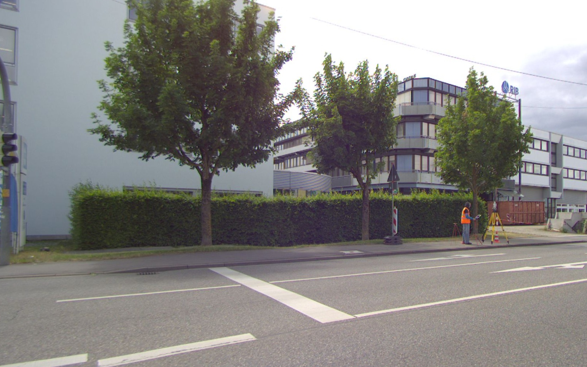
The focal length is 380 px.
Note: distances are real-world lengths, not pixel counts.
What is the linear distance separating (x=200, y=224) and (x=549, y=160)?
6261 centimetres

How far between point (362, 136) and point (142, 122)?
9034 mm

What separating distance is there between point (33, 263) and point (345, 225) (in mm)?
13271

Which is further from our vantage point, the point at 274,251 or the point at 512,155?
the point at 512,155

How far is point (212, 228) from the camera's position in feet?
58.9

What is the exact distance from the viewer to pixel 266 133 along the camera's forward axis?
1527cm

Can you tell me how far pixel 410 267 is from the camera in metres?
8.61

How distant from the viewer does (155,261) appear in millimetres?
10373

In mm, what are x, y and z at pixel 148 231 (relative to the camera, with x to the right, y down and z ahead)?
(-6111, 1968, 16583)

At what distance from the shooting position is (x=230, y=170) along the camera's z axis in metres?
25.9

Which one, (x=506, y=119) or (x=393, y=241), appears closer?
(x=393, y=241)

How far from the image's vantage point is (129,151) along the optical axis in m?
23.1

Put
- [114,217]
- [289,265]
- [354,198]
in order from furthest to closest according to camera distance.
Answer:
[354,198] > [114,217] > [289,265]

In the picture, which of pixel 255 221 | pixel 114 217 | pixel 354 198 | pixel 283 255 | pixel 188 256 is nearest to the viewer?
pixel 188 256

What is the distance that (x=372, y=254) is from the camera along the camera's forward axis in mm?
11718

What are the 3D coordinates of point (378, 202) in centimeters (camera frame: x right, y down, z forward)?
(452, 95, 1995)

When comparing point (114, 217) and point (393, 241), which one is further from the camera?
point (114, 217)

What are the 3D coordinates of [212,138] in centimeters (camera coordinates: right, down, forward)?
(-306, -163, 1487)

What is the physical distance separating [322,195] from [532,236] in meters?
10.6

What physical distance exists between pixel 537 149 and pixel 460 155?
43723 mm

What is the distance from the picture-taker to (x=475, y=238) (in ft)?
53.8

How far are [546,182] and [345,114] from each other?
52588 millimetres

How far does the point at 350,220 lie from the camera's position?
19479mm
